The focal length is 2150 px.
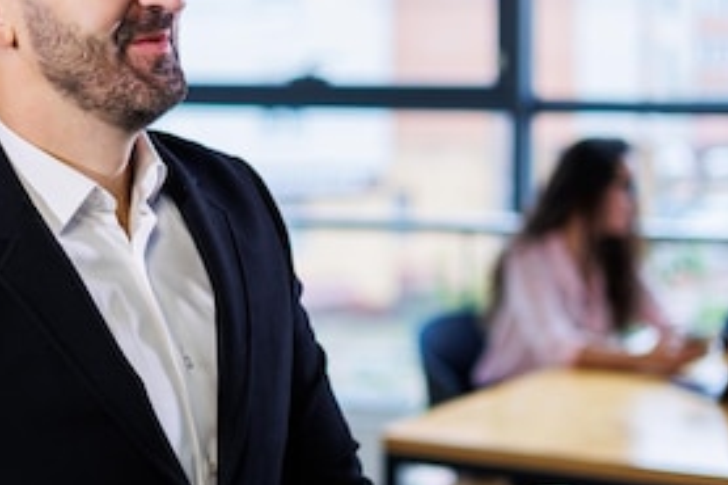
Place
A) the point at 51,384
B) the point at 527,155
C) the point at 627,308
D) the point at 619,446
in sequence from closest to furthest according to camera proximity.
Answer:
the point at 51,384 < the point at 619,446 < the point at 627,308 < the point at 527,155

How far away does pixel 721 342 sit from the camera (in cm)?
497

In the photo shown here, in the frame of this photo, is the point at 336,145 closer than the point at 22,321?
No

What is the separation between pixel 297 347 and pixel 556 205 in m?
3.17

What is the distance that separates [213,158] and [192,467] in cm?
32

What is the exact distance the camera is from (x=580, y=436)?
3.89 m

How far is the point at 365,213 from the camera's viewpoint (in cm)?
610

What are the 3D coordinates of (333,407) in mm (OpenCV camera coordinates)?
(-27, 146, 1896)

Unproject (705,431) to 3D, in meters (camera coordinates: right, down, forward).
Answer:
(0.63, 0.35, 3.97)

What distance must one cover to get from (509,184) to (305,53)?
29.0 inches

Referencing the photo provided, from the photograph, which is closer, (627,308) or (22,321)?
(22,321)

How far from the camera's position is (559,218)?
497cm

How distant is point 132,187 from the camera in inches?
68.0

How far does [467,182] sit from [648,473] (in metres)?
2.46

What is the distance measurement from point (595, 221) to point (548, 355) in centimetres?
37

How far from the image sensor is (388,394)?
6151 mm

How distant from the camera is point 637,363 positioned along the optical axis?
4.57 m

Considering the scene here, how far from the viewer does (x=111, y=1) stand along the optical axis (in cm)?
158

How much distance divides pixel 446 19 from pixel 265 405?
14.4ft

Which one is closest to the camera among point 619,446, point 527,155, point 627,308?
point 619,446

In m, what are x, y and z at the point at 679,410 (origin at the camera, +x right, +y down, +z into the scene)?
(0.61, 0.32, 4.17)

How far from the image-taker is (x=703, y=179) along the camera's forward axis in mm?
5762

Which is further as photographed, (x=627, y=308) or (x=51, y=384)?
(x=627, y=308)
